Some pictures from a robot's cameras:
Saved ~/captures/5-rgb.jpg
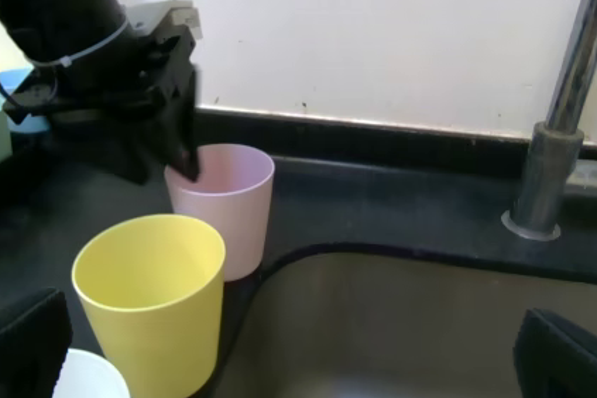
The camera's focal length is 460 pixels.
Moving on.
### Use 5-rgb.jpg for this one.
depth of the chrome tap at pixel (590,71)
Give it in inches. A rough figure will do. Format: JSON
{"answer_in": 14}

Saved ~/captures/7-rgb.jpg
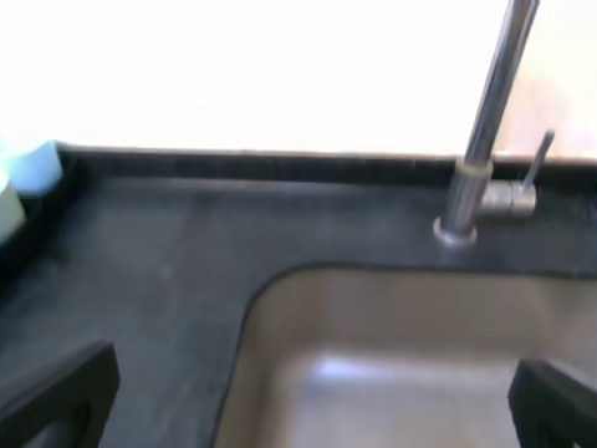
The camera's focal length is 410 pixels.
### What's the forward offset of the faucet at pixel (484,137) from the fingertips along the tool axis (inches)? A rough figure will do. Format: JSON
{"answer_in": 13}

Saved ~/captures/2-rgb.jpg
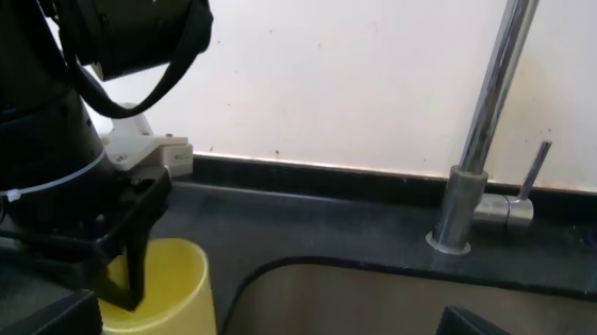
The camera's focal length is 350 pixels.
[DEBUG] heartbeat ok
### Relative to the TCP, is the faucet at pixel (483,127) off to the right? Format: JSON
{"answer": true}

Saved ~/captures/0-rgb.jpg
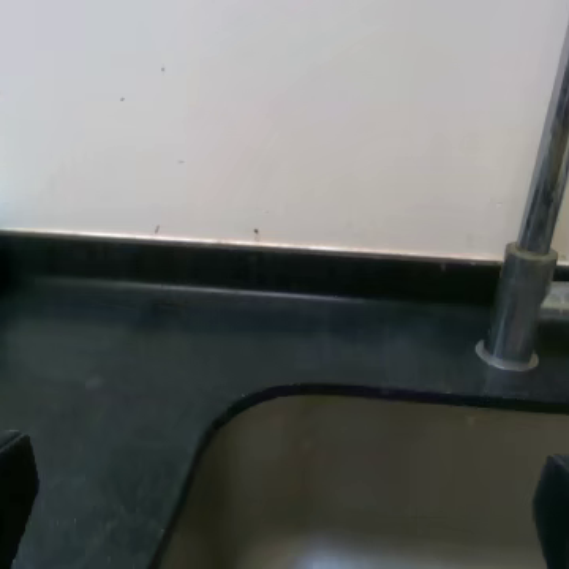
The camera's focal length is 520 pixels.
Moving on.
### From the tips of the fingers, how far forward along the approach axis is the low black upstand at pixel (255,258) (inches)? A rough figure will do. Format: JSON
{"answer_in": 15}

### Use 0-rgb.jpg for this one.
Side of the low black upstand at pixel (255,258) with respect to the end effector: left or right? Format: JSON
{"answer": "left"}

